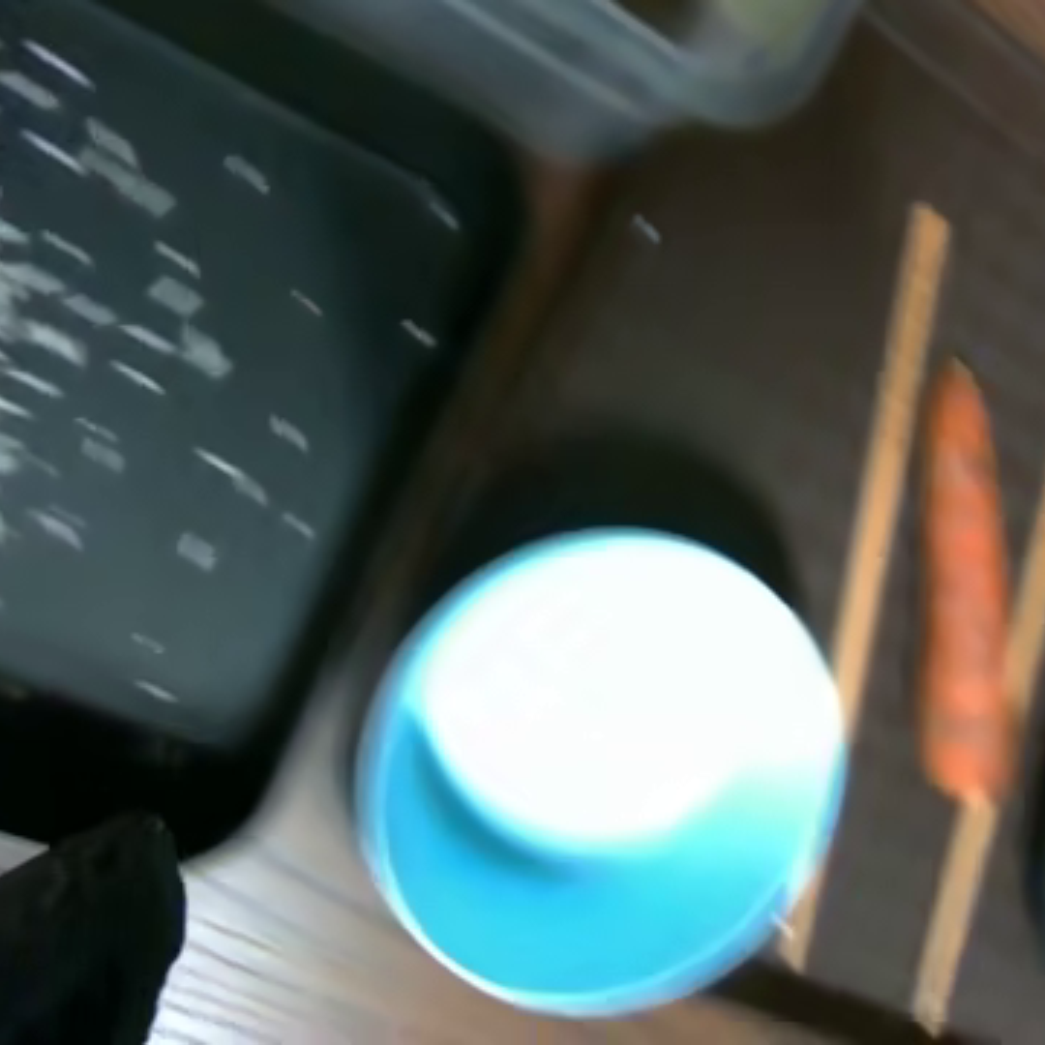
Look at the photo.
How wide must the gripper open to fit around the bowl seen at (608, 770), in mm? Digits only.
124
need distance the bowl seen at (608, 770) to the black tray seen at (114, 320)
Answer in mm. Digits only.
172
